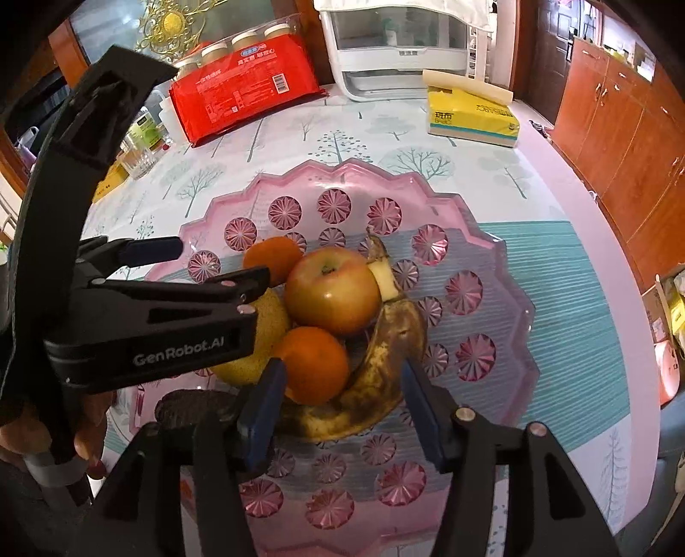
i need the depth for the spot at pixel (223, 85)
(in m) Reply in plain English. It's roughly 0.337 meters from the lens.
i need the depth for the banana at (385, 364)
(in m) Reply in plain English. It's roughly 0.141 meters from the lens.
i need the depth for the spot at pixel (227, 196)
(in m) Reply in plain English. It's roughly 0.199 meters from the lens.
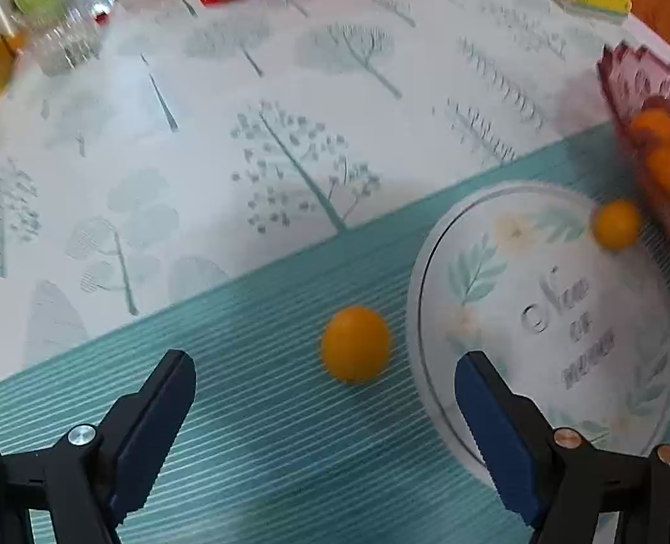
i need the depth for the pink fruit bowl at (635, 82)
(in m) Reply in plain English. It's roughly 0.245 meters from the lens.
i need the depth for the table at (207, 152)
(in m) Reply in plain English. It's roughly 0.249 meters from the lens.
i need the depth for the loose orange at (356, 342)
(in m) Reply in plain English. It's roughly 0.168 meters from the lens.
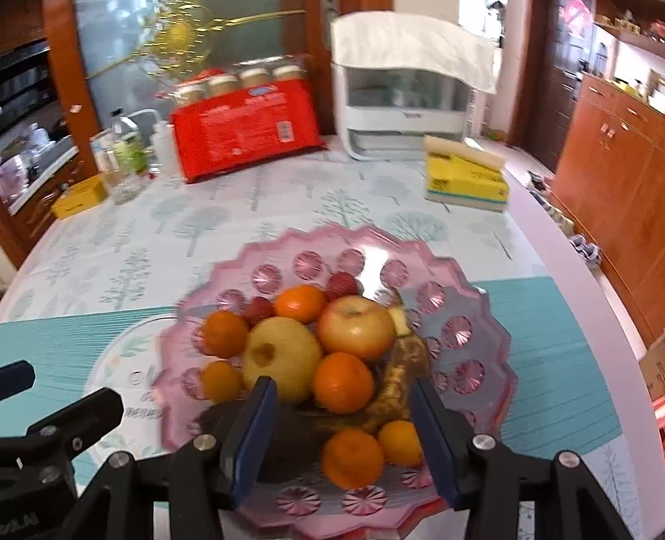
i need the depth for the dark avocado at (288, 438)
(in m) Reply in plain English. It's roughly 0.156 meters from the lens.
i need the depth for the browned banana at (399, 389)
(in m) Reply in plain English. It's roughly 0.205 meters from the lens.
i need the depth for the pink scalloped fruit plate at (471, 309)
(in m) Reply in plain English. It's roughly 0.236 meters from the lens.
